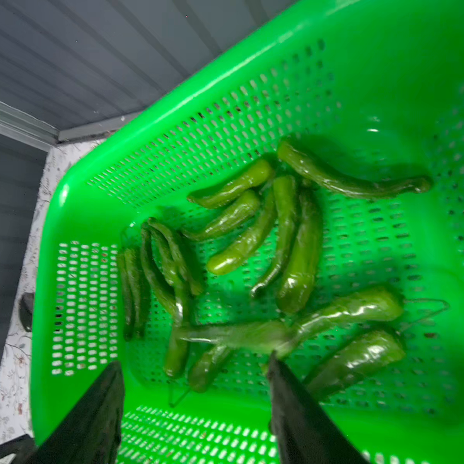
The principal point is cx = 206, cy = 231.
Relative to the gripper's fingertips, what are the x, y and z of the small green pepper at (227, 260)? Camera axes x forward, y left, z up; units inches. 5.1, -0.9, 1.0
